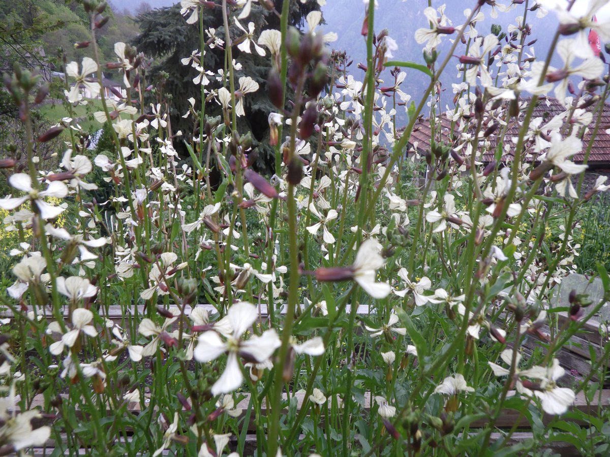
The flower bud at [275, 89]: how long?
12mm.
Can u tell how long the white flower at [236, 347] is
27mm.
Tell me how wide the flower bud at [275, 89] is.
5mm.
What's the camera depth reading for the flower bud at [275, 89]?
160mm.
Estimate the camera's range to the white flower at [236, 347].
157mm.
